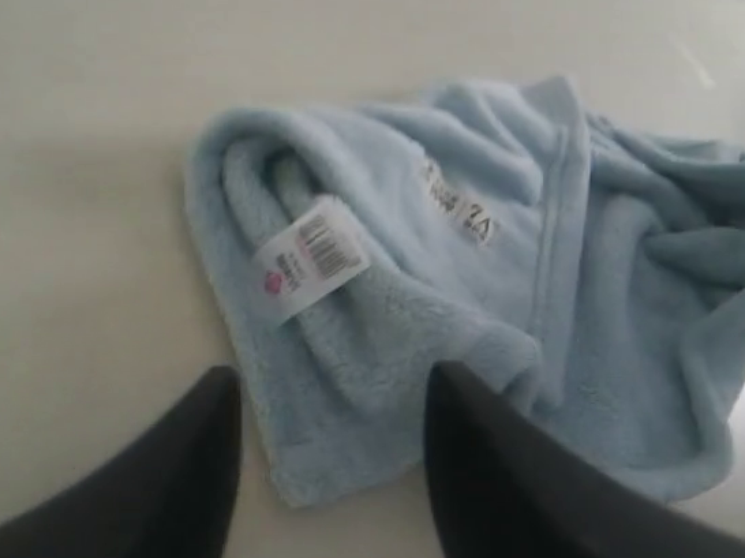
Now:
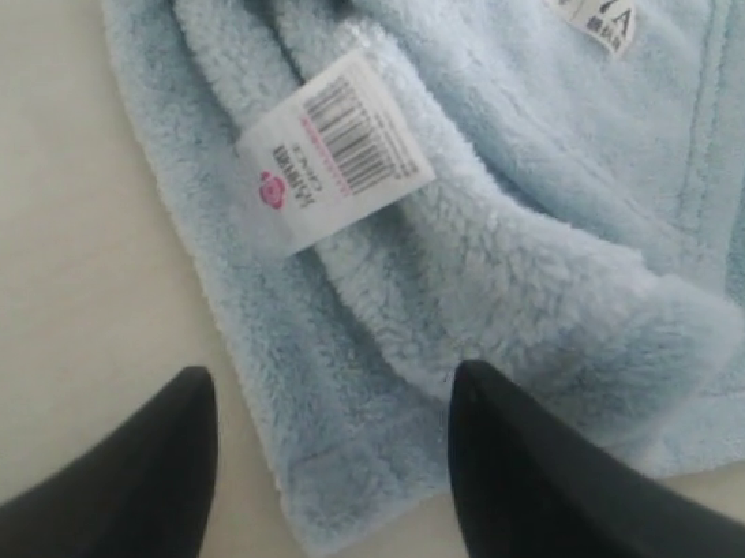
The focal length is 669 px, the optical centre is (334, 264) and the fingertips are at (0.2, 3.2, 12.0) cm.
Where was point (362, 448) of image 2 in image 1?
[324, 444]
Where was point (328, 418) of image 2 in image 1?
[302, 422]
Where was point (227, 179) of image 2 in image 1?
[246, 275]
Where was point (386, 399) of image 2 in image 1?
[337, 416]
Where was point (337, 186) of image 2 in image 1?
[315, 275]
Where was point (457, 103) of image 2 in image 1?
[383, 241]
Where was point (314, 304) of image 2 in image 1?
[295, 354]
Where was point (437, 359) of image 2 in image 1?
[373, 378]
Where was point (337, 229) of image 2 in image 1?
[313, 302]
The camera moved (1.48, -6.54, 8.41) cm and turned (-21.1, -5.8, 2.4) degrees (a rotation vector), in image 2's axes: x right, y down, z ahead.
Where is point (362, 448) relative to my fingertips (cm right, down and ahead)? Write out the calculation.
Match in image 1: (324, 444)
Lens distortion: small
Corrected for the turn = (324, 444) rotated by (21.1, 5.8, -2.4) degrees = (394, 192)
Disparity in y = 192 - 448 = -256 px
Pixels from centre = 192 - 264 = -72 px
Depth = (focal length * move down - pixels from centre * move ahead) / disparity = (669 * (-6.54) - (-72) * 8.41) / (-256) = (-4375.26 - (-605.52)) / (-256) = -3769.74 / (-256) = 14.7 cm
Right of the camera = (x - centre x) * depth / focal length = (362 - 334) * 14.7 / 669 = 0.6 cm
Down from the camera = (y - centre y) * depth / focal length = (448 - 264) * 14.7 / 669 = 4.0 cm
Offset = (right, down, depth) - fingertips = (0.6, 4.0, 14.7) - (0.2, 3.2, 12.0) = (0.4, 0.8, 2.7) cm
Would closing now pinch that exact spot? no
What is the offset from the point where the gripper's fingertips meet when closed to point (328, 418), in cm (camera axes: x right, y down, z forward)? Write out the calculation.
Match in image 1: (302, 422)
Lens distortion: small
Corrected for the turn = (302, 422) rotated by (21.1, 5.8, -2.4) degrees = (372, 172)
Disparity in y = 172 - 418 = -246 px
Pixels from centre = 172 - 264 = -92 px
Depth = (focal length * move down - pixels from centre * move ahead) / disparity = (669 * (-6.54) - (-92) * 8.41) / (-246) = (-4375.26 - (-773.72)) / (-246) = -3601.54 / (-246) = 14.6 cm
Right of the camera = (x - centre x) * depth / focal length = (328 - 334) * 14.6 / 669 = -0.1 cm
Down from the camera = (y - centre y) * depth / focal length = (418 - 264) * 14.6 / 669 = 3.4 cm
Offset = (right, down, depth) - fingertips = (-0.1, 3.4, 14.6) - (0.2, 3.2, 12.0) = (-0.3, 0.2, 2.6) cm
Would closing now pinch that exact spot? no
